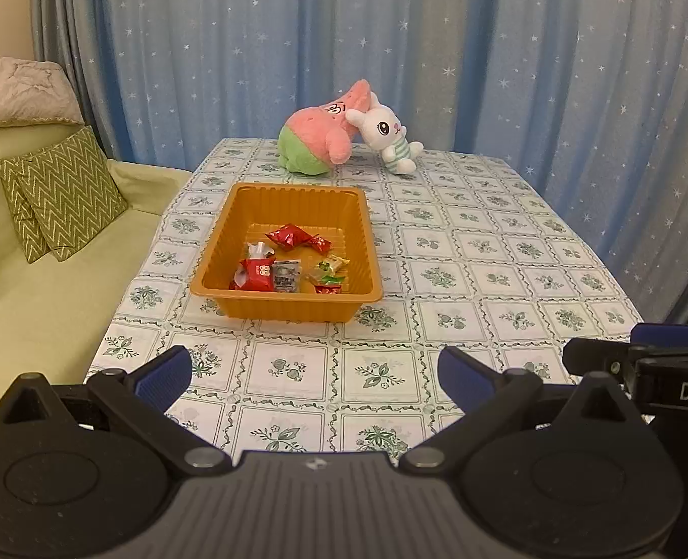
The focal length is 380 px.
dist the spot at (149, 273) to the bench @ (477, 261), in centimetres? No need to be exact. around 51 centimetres
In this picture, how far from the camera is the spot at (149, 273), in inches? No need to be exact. around 19 inches
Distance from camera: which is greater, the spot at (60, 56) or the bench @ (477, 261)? the spot at (60, 56)
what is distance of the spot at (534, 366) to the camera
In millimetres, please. around 426 millimetres
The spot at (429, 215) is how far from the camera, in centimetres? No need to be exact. around 68 centimetres
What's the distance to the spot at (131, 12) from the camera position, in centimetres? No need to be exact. around 93 centimetres
